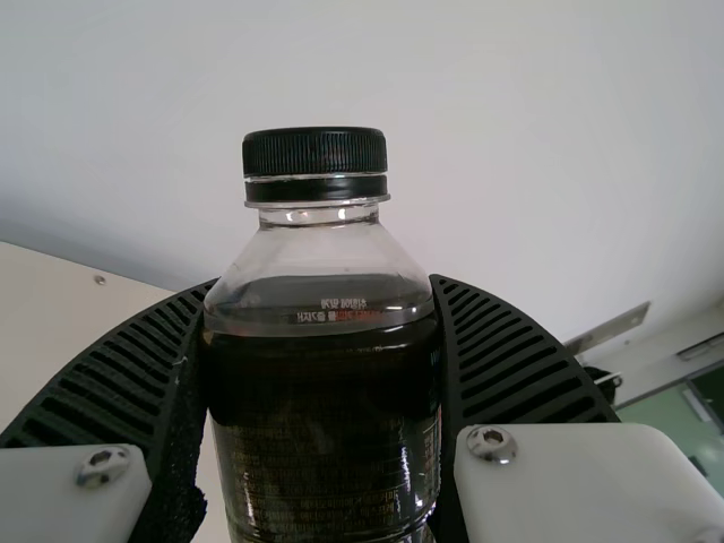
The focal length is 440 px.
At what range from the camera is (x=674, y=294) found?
1.401 metres

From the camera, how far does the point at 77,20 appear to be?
43.1 cm

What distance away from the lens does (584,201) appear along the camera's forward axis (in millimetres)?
870

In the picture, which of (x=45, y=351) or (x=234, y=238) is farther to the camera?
(x=234, y=238)

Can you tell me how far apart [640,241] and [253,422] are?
120.2 centimetres

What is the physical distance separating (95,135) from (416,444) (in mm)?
575

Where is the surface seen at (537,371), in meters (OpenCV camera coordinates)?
(0.034, 0.021, 0.085)

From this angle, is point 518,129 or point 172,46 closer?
point 172,46

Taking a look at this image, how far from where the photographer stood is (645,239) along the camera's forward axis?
1061 mm

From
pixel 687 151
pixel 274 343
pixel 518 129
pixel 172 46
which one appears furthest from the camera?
pixel 687 151

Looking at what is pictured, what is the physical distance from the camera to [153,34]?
1.491 ft

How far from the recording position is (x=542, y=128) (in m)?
0.686

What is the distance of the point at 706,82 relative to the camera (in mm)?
712

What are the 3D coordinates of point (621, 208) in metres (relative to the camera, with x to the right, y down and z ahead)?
(0.551, -0.118, 0.930)

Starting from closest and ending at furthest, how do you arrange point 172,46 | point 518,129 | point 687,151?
1. point 172,46
2. point 518,129
3. point 687,151

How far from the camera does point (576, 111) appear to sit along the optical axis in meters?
0.677

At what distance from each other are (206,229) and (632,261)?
105.3cm

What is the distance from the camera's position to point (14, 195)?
0.553 meters

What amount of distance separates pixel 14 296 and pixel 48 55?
0.884 feet

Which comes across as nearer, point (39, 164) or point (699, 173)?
point (39, 164)

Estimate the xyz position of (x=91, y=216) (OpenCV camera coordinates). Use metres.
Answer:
(-0.380, -0.067, 0.614)

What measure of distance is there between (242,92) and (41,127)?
9.08 inches

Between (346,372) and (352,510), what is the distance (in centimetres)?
3.3
